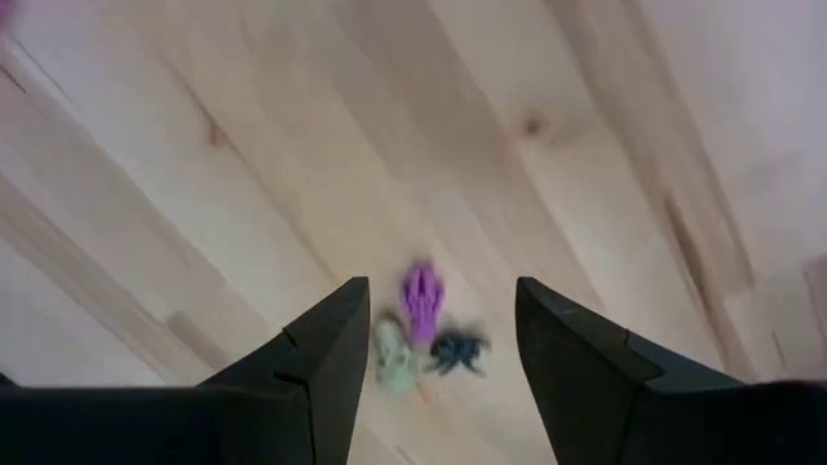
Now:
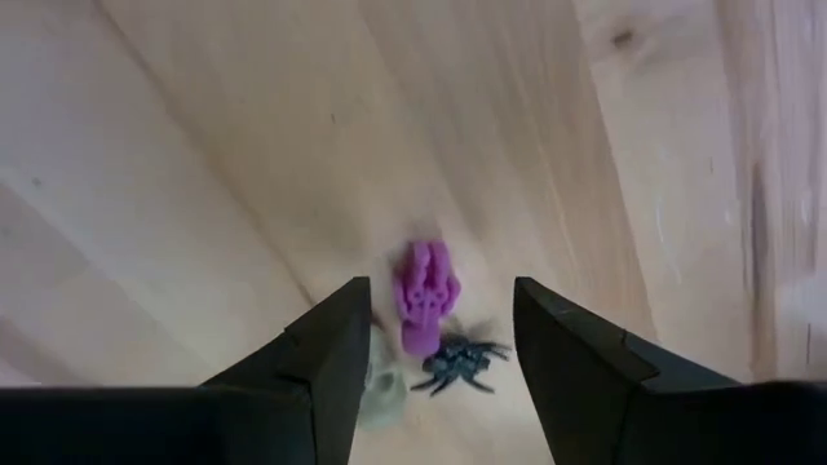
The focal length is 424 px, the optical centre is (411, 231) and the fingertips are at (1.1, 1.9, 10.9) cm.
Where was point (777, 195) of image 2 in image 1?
[695, 225]
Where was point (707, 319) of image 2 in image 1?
[665, 324]
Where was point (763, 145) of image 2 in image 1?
[667, 189]
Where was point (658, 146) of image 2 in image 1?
[580, 194]
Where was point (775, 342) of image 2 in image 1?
[741, 346]
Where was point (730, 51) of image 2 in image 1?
[617, 129]
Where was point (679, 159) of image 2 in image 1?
[599, 202]
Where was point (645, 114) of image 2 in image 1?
[563, 172]
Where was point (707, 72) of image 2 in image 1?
[603, 144]
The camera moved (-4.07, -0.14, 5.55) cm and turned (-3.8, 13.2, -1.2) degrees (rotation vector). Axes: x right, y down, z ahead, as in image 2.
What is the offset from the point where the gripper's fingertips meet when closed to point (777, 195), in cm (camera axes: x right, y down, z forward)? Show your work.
Match in image 1: (695, 225)
Lens distortion: small
With the camera's turn undone = (695, 225) rotated by (3.8, -13.2, 1.2) degrees = (571, 203)
Shift in x = 571 - 777 = -206 px
Pixels from centre = 571 - 411 = 160 px
Depth = (focal length * move right - pixels from centre * move ahead) / shift = (424 * (-4.07) - 160 * 5.55) / (-206) = (-1725.68 - 888) / (-206) = -2613.68 / (-206) = 12.7 cm
Right of the camera = (x - centre x) * depth / focal length = (777 - 411) * 12.7 / 424 = 11.0 cm
Down from the camera = (y - centre y) * depth / focal length = (195 - 231) * 12.7 / 424 = -1.1 cm
Offset = (right, down, depth) - fingertips = (11.0, -1.1, 12.7) - (1.1, 1.9, 10.9) = (9.9, -3.0, 1.8) cm
Would closing now pinch that exact spot? no
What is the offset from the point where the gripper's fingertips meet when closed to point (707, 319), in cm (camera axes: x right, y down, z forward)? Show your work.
Match in image 1: (665, 324)
Lens distortion: small
With the camera's turn undone = (665, 324) rotated by (3.8, -13.2, 1.2) degrees = (543, 291)
Shift in x = 543 - 707 = -164 px
Pixels from centre = 543 - 411 = 132 px
Depth = (focal length * move right - pixels from centre * move ahead) / shift = (424 * (-4.07) - 132 * 5.55) / (-164) = (-1725.68 - 732.6) / (-164) = -2458.28 / (-164) = 15.0 cm
Right of the camera: about 10.6 cm
Down from the camera: about 3.2 cm
Offset = (right, down, depth) - fingertips = (10.6, 3.2, 15.0) - (1.1, 1.9, 10.9) = (9.5, 1.3, 4.1) cm
Would closing now pinch that exact spot? no
